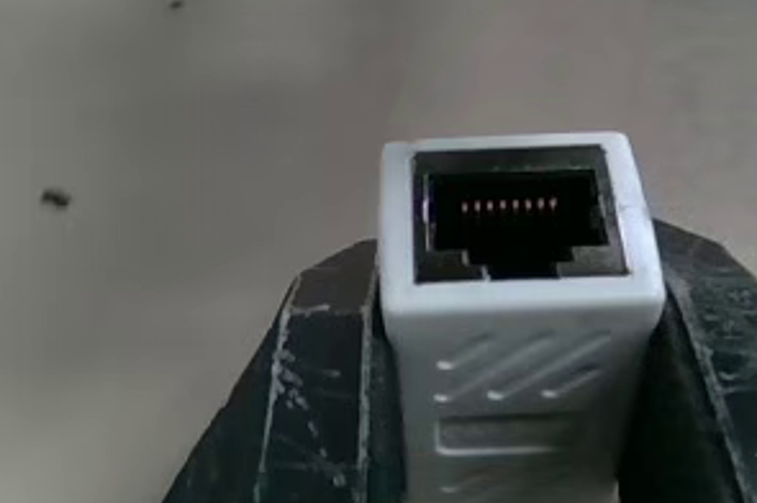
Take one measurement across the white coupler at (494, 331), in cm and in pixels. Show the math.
Actual size ≈ 2.0 cm
Edges: (387, 335), (654, 326)
Size in the image = √((654 - 387)² + (335 - 326)²) = 267 px
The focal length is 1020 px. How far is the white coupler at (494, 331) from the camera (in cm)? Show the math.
Depth = focal length × actual size / size in the image = 1020 × 2.0 / 267 = 7.6 cm
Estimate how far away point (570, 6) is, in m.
0.142
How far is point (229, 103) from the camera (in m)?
0.130
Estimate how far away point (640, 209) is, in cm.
8.1
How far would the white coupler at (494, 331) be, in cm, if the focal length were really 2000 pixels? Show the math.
Depth = focal length × actual size / size in the image = 2000 × 2.0 / 267 = 15.0 cm
